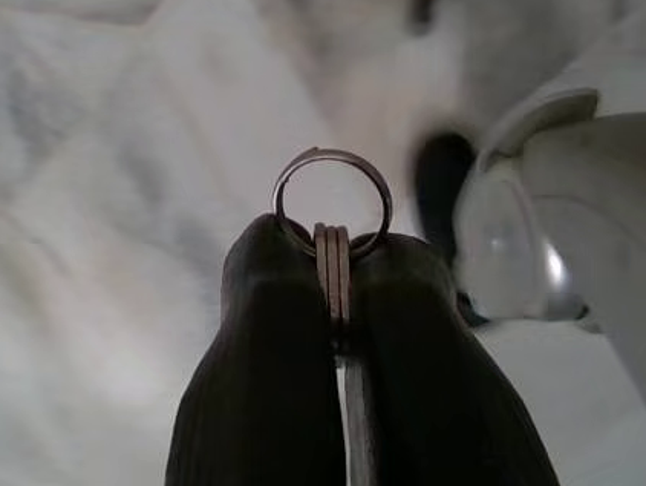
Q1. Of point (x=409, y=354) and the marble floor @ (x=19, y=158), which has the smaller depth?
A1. point (x=409, y=354)

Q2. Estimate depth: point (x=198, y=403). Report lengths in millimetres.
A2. 63 millimetres

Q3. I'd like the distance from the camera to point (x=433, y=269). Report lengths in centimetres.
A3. 8.5 centimetres

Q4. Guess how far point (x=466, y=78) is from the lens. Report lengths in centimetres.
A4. 62.8 centimetres

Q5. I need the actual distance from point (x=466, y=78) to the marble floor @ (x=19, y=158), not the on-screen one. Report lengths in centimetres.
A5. 50.1 centimetres

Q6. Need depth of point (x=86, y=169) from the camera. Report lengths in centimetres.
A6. 68.3 centimetres

